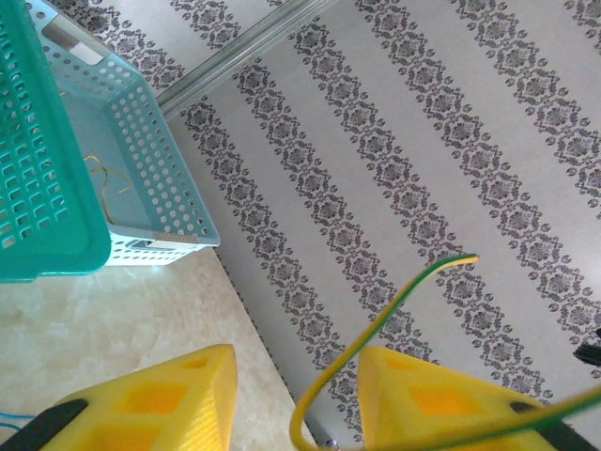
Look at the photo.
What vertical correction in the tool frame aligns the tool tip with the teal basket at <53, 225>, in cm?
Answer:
down: 4cm
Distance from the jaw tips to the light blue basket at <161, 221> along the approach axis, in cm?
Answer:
about 38cm
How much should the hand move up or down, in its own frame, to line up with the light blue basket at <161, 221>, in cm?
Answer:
down: 14cm
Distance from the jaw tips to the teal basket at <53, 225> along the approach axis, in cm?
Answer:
about 15cm
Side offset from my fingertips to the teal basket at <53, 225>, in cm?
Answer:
left: 17cm
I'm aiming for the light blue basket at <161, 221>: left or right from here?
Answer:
left
